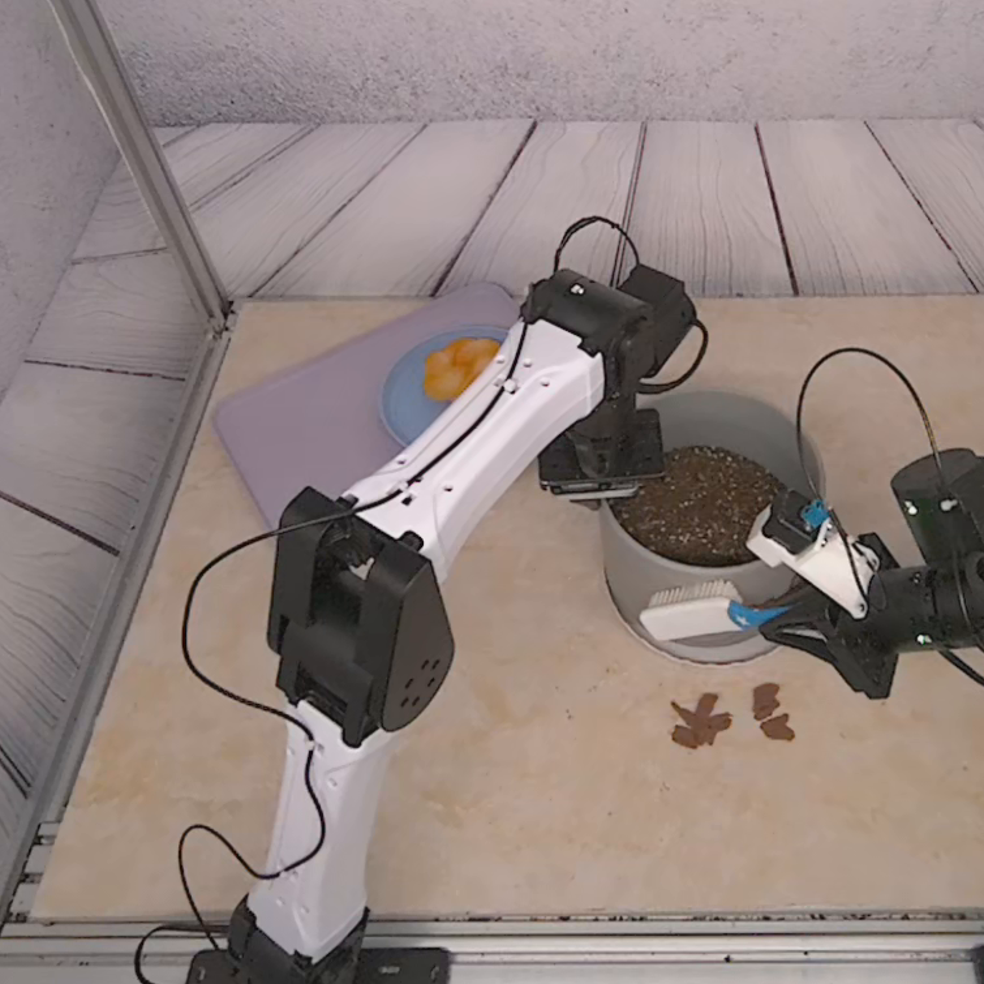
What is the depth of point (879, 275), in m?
1.252
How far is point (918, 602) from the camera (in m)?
0.646
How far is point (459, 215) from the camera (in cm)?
117.3
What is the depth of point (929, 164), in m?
1.122
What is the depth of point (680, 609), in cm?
81.5
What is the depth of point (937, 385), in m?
1.155
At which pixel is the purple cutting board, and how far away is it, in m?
(297, 429), 1.124 m
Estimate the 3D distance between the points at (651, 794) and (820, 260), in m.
0.668
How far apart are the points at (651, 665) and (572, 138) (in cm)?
56.7
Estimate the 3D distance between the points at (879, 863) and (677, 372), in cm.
44.5
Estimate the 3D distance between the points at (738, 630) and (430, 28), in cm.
66.2
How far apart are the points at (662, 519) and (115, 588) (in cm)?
58.9
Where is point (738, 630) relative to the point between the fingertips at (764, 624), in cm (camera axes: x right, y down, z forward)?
-1.8, 0.8, 1.7
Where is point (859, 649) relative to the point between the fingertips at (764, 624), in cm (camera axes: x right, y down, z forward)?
5.1, -0.7, -9.3
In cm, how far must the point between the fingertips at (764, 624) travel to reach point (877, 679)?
10.8
